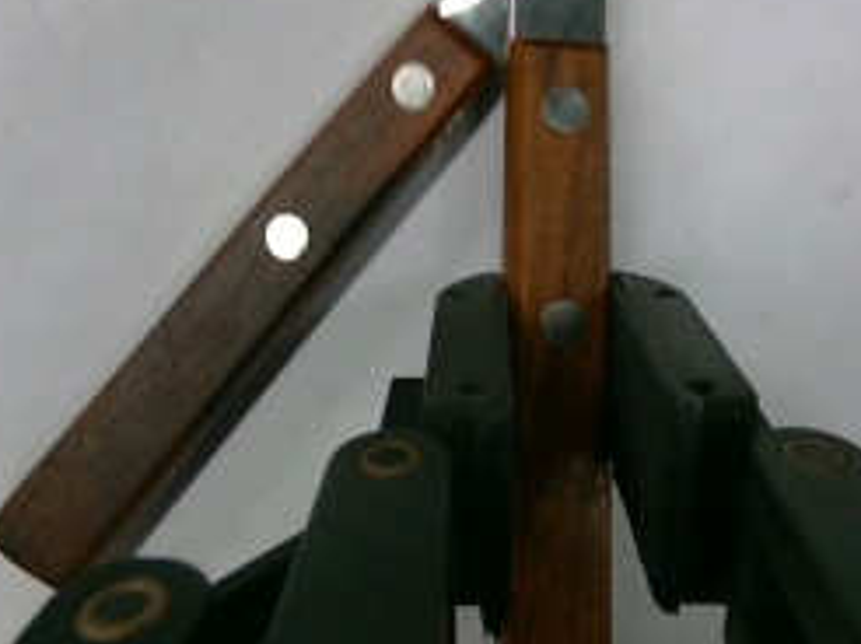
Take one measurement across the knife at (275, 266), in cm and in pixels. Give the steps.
Physical size ≈ 1.7 cm
Edge pixels: (233, 231), (324, 308)
Apparent size = sqrt((324 - 233)^2 + (308 - 231)^2) = 119 px
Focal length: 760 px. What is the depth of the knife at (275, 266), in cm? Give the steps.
Depth = focal length * physical size / apparent size = 760 * 1.7 / 119 = 10.9 cm
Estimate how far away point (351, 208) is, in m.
0.105
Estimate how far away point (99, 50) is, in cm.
11.2
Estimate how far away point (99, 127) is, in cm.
11.3
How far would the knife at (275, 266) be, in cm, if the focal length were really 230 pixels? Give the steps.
Depth = focal length * physical size / apparent size = 230 * 1.7 / 119 = 3.3 cm
